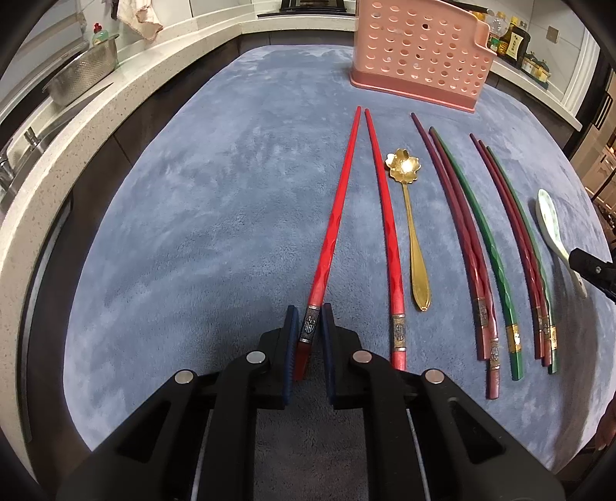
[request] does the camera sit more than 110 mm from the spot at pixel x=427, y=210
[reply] Yes
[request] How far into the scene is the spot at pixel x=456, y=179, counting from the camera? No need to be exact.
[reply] The depth is 16 cm.
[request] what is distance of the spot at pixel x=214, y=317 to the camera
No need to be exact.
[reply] It's about 12 cm away.
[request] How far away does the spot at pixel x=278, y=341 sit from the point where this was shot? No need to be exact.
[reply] I'd estimate 8 cm.
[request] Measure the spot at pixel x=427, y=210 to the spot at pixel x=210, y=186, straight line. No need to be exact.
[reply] The distance is about 16 cm.
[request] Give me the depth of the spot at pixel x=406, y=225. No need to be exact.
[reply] The depth is 15 cm.
